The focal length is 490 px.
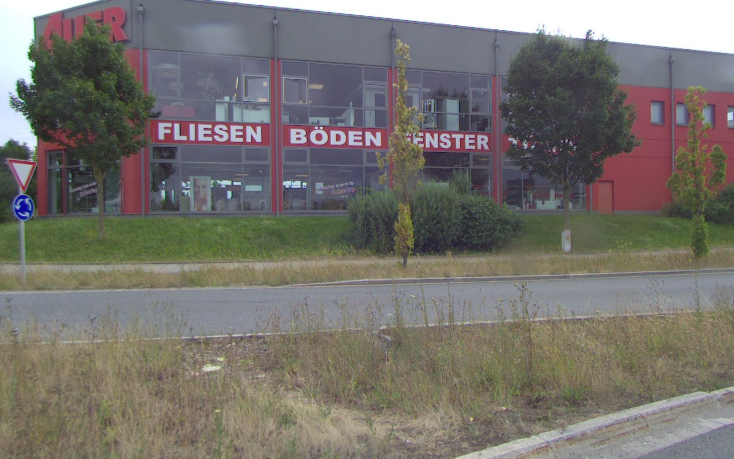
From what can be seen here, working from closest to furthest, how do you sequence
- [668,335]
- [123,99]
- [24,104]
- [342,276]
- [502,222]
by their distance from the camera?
[668,335], [342,276], [24,104], [123,99], [502,222]

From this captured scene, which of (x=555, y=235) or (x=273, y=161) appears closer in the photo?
(x=555, y=235)

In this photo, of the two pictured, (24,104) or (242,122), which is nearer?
(24,104)

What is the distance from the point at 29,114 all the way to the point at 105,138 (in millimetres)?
2854

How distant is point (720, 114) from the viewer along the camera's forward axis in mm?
35337

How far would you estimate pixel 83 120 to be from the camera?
1650cm

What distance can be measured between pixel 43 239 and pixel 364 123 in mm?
17860

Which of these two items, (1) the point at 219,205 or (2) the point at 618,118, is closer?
(2) the point at 618,118

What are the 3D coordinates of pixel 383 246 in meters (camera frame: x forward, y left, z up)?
(19.17, -0.65, -0.63)

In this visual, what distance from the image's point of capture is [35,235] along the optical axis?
18446 mm

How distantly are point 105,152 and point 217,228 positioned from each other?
4.81m

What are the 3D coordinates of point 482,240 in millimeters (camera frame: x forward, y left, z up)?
(20968, -4869, -424)

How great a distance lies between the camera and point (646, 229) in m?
25.9

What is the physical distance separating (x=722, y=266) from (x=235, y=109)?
71.6ft

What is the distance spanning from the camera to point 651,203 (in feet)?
111

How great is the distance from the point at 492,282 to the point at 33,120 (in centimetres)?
1665

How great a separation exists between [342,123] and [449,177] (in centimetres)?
757

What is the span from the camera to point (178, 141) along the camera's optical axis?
24700 millimetres

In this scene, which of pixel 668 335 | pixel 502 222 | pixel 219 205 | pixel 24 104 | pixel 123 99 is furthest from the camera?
pixel 219 205

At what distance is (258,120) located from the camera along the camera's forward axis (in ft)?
84.8

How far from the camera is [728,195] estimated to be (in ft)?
96.7

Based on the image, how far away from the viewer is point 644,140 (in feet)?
110

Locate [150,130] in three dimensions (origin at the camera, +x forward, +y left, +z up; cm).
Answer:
(2430, 1090, 476)
